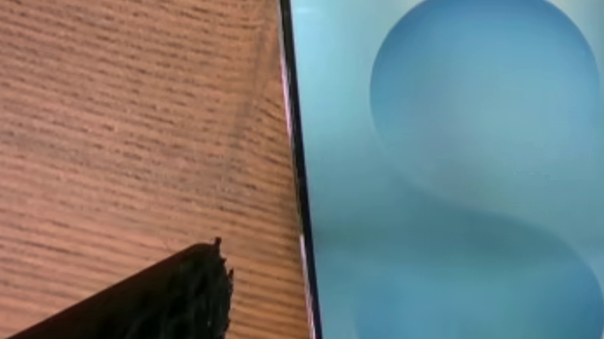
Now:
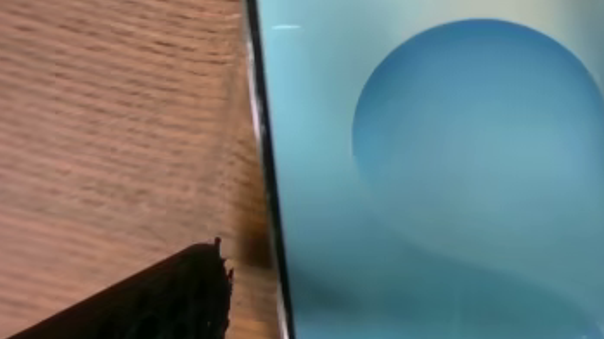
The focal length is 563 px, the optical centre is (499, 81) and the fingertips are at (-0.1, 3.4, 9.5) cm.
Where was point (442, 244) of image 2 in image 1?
[451, 190]
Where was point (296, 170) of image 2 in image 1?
[320, 122]
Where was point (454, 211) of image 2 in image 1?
[461, 159]
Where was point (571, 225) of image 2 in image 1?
[565, 173]
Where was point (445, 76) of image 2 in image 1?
[453, 36]
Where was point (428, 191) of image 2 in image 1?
[438, 140]
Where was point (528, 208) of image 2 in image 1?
[527, 156]
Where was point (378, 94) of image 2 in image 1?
[394, 52]
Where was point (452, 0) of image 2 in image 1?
out of view
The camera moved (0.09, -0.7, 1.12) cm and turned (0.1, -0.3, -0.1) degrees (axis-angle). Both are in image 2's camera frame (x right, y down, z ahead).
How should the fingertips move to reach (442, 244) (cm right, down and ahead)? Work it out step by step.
In image 1: (451, 190)
Lens distortion: small
Corrected for the turn = (451, 190) rotated by (-0.1, 0.3, 0.1) degrees = (454, 191)
Parallax in y = 191 - 244 = -53 px
Pixels from centre = 191 - 81 = 110 px
Depth = (focal length * move down - pixels from centre * move ahead) / parallax = (563 * (-0.7) - 110 * 1.12) / (-53) = (-394.1 - 123.2) / (-53) = -517.3 / (-53) = 9.8 cm
Right of the camera = (x - centre x) * depth / focal length = (442 - 499) * 9.8 / 563 = -1.0 cm
Down from the camera = (y - centre y) * depth / focal length = (244 - 81) * 9.8 / 563 = 2.8 cm
Offset = (right, down, depth) - fingertips = (-1.0, 2.8, 9.8) - (-0.1, 3.4, 9.5) = (-0.9, -0.6, 0.3) cm
If I closed now, would that point be between the fingertips? yes
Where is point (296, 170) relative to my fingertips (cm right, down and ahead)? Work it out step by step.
In image 1: (320, 122)
Lens distortion: small
Corrected for the turn = (320, 122) rotated by (-0.1, 0.3, 0.1) degrees = (323, 123)
Parallax in y = 123 - 170 = -47 px
Pixels from centre = 123 - 81 = 42 px
Depth = (focal length * move down - pixels from centre * move ahead) / parallax = (563 * (-0.7) - 42 * 1.12) / (-47) = (-394.1 - 47.04) / (-47) = -441.14 / (-47) = 9.4 cm
Right of the camera = (x - centre x) * depth / focal length = (296 - 499) * 9.4 / 563 = -3.4 cm
Down from the camera = (y - centre y) * depth / focal length = (170 - 81) * 9.4 / 563 = 1.5 cm
Offset = (right, down, depth) - fingertips = (-3.4, 1.5, 9.4) - (-0.1, 3.4, 9.5) = (-3.3, -1.9, -0.1) cm
If I closed now, would that point be between the fingertips? maybe
